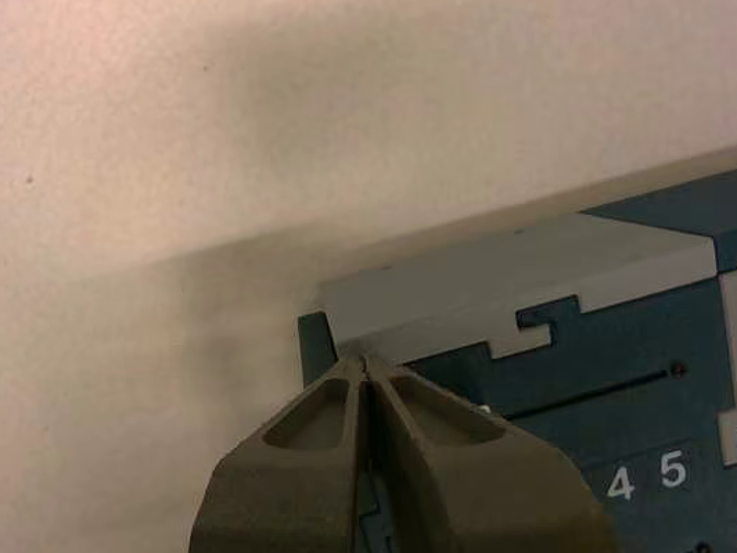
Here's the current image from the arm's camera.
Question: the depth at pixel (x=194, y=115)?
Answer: 212 mm

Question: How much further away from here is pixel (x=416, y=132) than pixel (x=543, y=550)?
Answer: 154 mm

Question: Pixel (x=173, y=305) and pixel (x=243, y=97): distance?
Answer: 81 mm

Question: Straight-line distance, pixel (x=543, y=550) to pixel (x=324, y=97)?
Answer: 180 mm

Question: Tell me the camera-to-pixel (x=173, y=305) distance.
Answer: 222 mm

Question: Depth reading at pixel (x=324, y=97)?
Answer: 218 mm

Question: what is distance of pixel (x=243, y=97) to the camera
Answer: 214 mm

